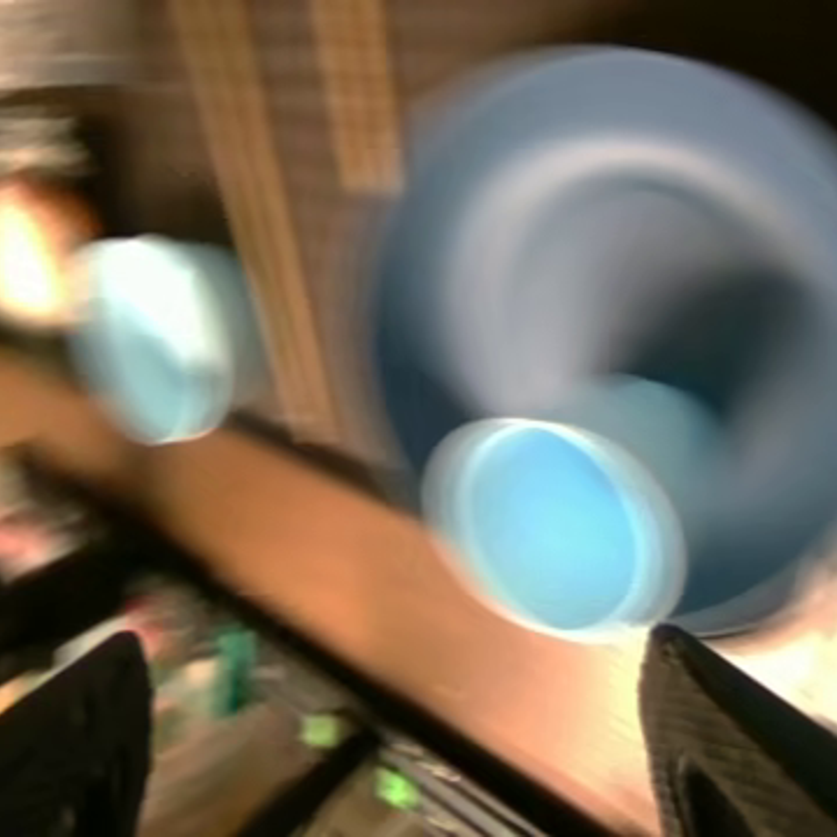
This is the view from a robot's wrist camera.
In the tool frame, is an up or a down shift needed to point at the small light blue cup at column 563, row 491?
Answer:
Down.
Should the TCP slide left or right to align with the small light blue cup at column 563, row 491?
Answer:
Right.
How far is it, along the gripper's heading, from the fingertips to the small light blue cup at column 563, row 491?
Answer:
~15.5 cm.
